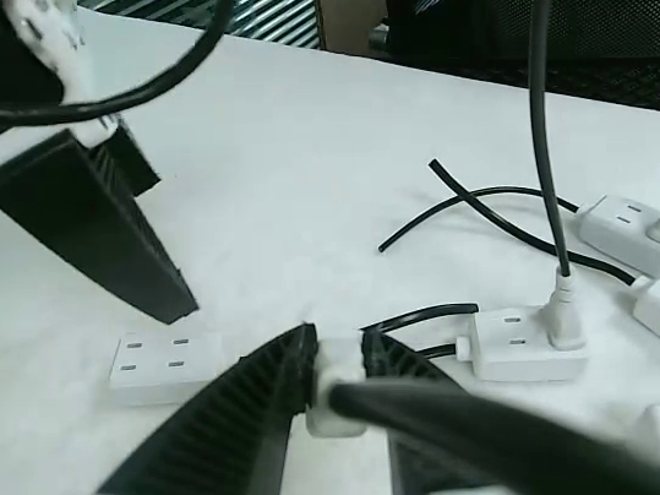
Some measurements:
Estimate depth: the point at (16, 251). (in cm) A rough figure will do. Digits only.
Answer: 35
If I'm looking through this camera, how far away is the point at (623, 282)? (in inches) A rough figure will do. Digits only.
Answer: 11
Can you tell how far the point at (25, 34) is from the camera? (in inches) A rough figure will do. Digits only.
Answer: 5
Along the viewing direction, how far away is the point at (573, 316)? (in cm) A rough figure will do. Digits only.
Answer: 23
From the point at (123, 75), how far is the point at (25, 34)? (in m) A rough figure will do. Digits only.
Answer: 0.43
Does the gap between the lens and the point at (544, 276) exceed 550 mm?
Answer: No.
